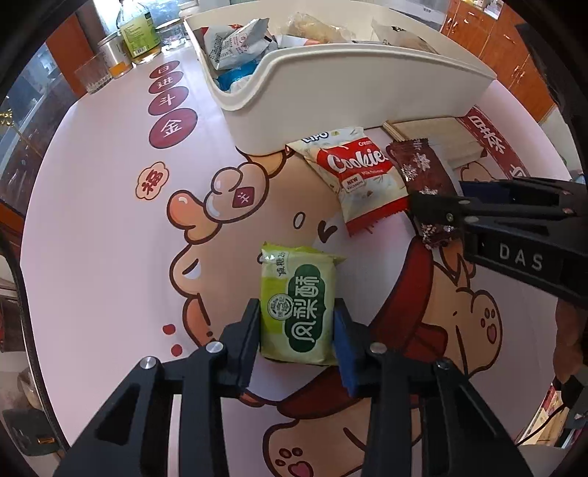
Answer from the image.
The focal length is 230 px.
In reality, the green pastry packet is 3.7 centimetres wide.
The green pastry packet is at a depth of 11.1 centimetres.
